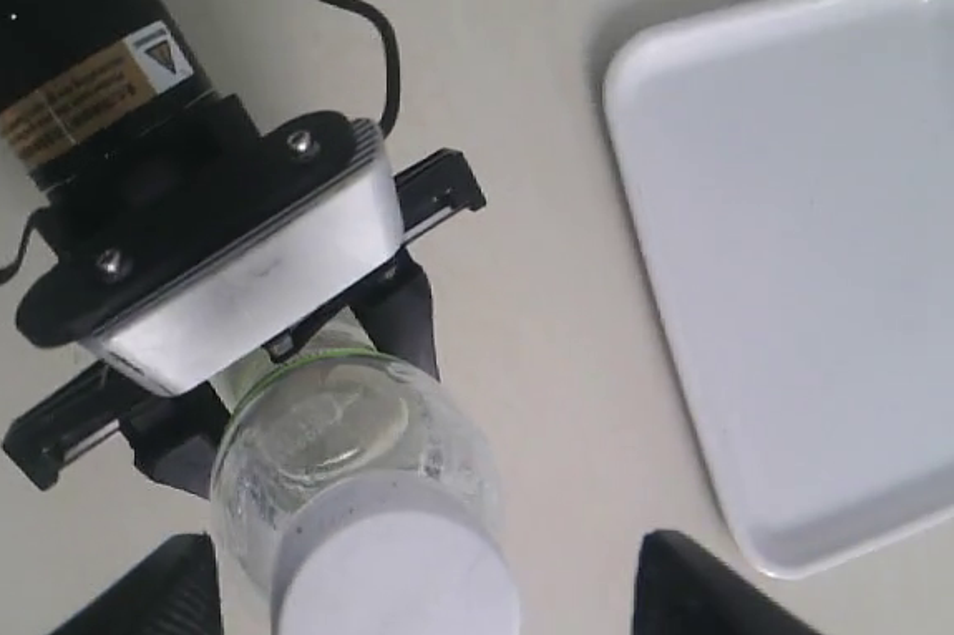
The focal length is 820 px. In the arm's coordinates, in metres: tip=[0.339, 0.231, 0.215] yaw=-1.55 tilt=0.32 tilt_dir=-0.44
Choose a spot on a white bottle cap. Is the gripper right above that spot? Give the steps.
White bottle cap: pixel (395, 630)
Spot straight below the gripper: (426, 583)
Offset right in the picture ~ -0.004 m
Offset up in the picture ~ -0.008 m
Picture right, in the arm's axes = (cos(yaw), sin(yaw)) = (cos(-1.55), sin(-1.55)) = (0.021, -1.000)
Picture up, in the arm's axes = (-sin(yaw), cos(yaw)) = (1.000, 0.021)
Move = offset right * picture right + offset up * picture up = -0.004 * (0.021, -1.000) + (-0.008) * (1.000, 0.021) = (-0.008, 0.004) m
Goal = tip + move = (0.339, 0.231) + (-0.008, 0.004) = (0.331, 0.235) m
Length of the move = sqrt((-0.008)**2 + 0.004**2) = 0.009 m
Lined up (within 0.02 m)? 0.009 < 0.02, so yes
